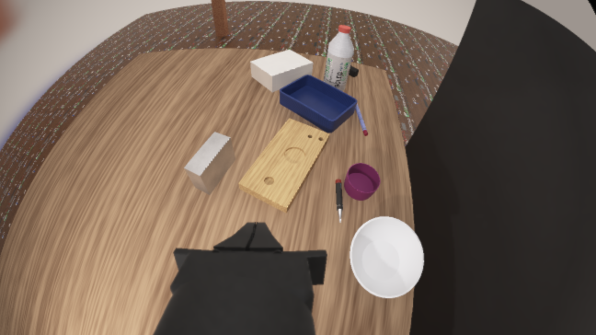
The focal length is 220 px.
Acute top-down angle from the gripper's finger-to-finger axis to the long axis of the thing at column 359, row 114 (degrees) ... 89 deg
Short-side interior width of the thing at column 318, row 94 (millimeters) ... 112 mm
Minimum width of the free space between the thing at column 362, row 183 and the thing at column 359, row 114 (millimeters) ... 112 mm
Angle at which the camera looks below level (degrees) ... 54 deg
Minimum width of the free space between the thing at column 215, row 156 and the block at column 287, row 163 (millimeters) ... 44 mm
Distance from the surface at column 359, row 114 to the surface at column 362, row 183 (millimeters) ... 202 mm
